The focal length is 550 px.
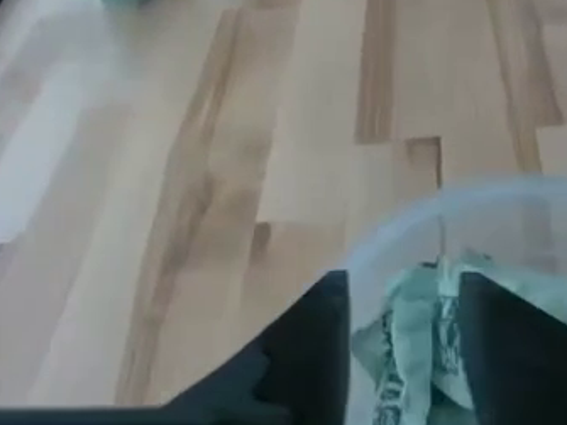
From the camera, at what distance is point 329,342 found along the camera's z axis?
2.97 inches

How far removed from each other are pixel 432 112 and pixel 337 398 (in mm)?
210

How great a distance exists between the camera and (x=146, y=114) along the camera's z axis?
33.6 cm

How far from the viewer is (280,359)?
70mm

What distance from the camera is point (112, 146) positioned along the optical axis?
0.327m

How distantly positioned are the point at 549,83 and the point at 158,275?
0.208m

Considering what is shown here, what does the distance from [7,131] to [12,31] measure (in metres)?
0.123

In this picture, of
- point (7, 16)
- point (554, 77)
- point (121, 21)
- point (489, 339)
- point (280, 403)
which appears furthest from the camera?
point (7, 16)

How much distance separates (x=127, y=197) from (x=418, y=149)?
0.500 feet

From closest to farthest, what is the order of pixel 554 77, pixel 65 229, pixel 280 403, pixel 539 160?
pixel 280 403
pixel 539 160
pixel 554 77
pixel 65 229

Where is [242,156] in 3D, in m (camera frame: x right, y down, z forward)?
(-0.020, -0.029, 0.290)

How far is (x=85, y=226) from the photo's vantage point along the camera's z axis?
296 mm

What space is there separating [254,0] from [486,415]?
13.40 inches

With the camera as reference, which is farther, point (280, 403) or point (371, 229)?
point (371, 229)

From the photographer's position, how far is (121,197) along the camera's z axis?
11.82 inches

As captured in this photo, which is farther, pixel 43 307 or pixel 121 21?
pixel 121 21

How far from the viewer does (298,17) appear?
0.347 metres

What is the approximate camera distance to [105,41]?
397 millimetres

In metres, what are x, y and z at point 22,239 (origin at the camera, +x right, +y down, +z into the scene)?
(-0.134, 0.014, 0.305)

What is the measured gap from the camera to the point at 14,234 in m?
0.309

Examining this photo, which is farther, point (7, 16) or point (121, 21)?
point (7, 16)

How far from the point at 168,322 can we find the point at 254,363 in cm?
18.4

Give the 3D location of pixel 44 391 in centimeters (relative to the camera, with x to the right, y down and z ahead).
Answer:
(-9.9, 7.5, 24.6)
